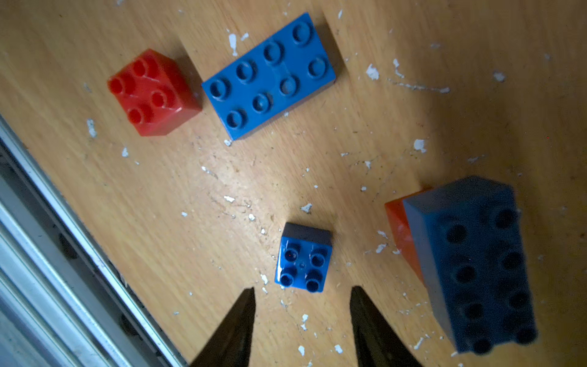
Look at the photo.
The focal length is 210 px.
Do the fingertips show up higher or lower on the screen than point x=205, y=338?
higher
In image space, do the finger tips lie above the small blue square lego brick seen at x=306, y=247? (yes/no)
no
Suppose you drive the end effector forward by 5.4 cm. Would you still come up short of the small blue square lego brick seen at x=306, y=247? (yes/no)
no
